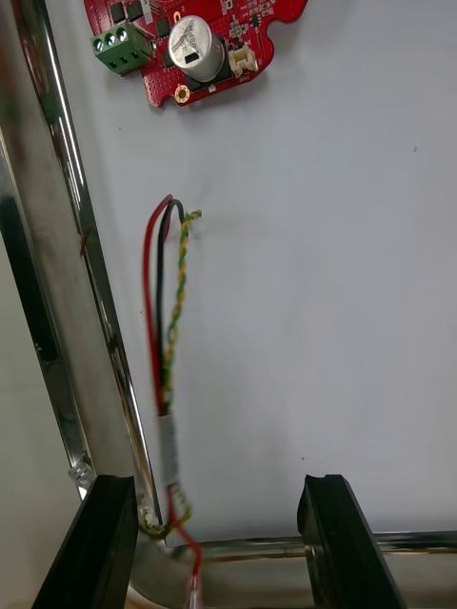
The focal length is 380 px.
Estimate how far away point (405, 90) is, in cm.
13.7
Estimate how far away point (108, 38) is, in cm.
13.4
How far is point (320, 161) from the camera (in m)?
0.147
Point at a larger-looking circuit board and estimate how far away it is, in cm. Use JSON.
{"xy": [208, 48], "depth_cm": 12.1}
